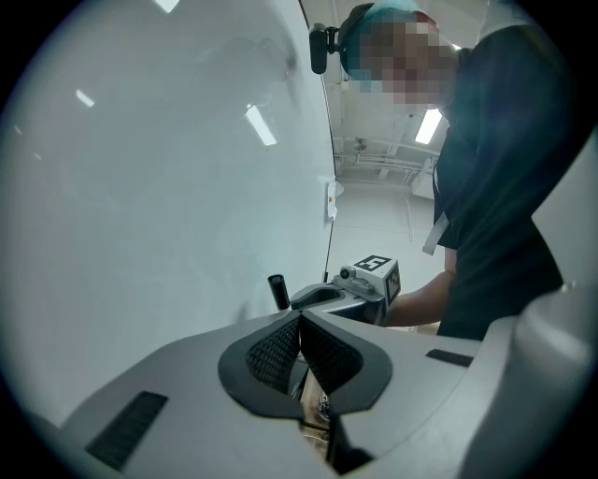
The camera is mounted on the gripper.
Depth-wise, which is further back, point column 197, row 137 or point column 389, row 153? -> Point column 389, row 153.
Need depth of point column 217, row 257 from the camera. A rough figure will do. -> Approx. 11 cm.
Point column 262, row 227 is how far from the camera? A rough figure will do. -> Approx. 17 cm.
